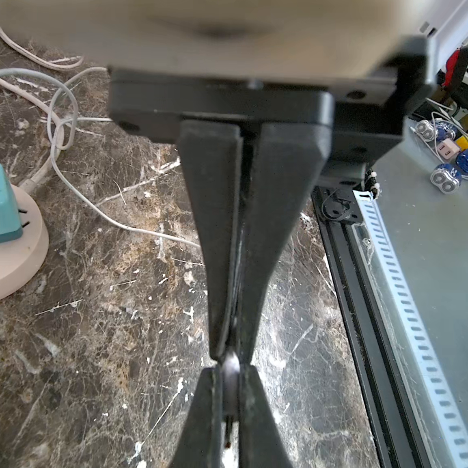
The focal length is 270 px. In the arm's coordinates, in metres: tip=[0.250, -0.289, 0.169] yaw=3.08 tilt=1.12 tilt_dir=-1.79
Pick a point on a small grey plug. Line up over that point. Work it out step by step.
Small grey plug: pixel (230, 375)
Spot straight below the gripper: (229, 377)
Offset right in the image ≈ -0.001 m
Offset up in the image ≈ 0.001 m
Image right, in the arm's axes = (cos(yaw), sin(yaw)) = (cos(3.08), sin(3.08)) = (-0.998, 0.062)
Image up, in the arm's axes = (-sin(yaw), cos(yaw)) = (-0.062, -0.998)
Move = offset right * image right + offset up * image up = -0.001 * (-0.998, 0.062) + 0.001 * (-0.062, -0.998) = (0.001, -0.001) m
Goal = tip + move = (0.250, -0.289) + (0.001, -0.001) = (0.251, -0.290) m
Length of the move = sqrt(0.001^2 + (-0.001)^2) = 0.001 m
Already lined up (within 0.02 m)? 0.001 < 0.02, so yes
